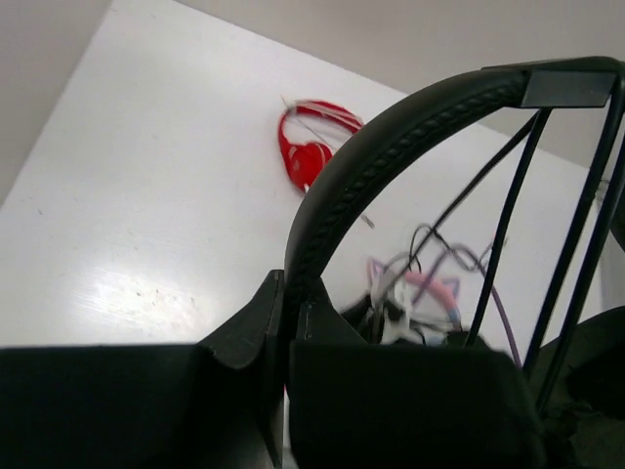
Question: At what distance from the camera does pixel (314, 26) appear, in centimetres? A rough figure will do.
Answer: It's roughly 70 cm from the lens.

Question: distance between pixel (182, 291) and pixel (600, 47), in centimetres? A rough figure will do.
Answer: My estimate is 77 cm.

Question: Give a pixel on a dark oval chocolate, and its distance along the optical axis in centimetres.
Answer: There isn't a dark oval chocolate in this view.

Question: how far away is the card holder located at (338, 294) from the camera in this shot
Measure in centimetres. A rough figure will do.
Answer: The camera can't see the card holder from here.

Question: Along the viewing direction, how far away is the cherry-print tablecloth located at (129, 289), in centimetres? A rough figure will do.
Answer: There isn't a cherry-print tablecloth in this view.

